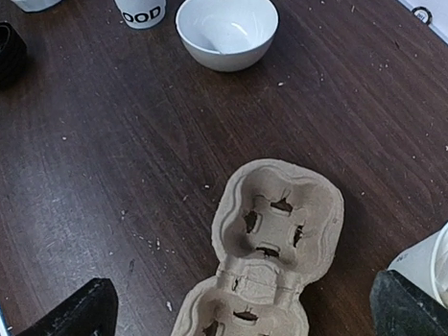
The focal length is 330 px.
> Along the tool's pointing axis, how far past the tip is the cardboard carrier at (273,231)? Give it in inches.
Roughly 6.7 in
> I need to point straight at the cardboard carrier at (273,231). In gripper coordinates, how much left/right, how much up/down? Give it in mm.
Right 30 mm, down 128 mm
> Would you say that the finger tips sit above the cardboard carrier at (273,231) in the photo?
No
